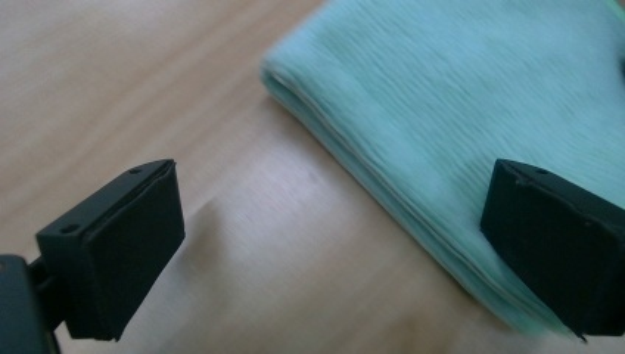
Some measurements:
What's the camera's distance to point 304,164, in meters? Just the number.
0.116

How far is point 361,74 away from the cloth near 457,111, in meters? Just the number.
0.031

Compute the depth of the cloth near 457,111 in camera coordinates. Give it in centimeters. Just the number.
9.5

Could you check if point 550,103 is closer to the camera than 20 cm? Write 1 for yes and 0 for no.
1

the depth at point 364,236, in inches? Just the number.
4.2

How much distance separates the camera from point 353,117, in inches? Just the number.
3.7

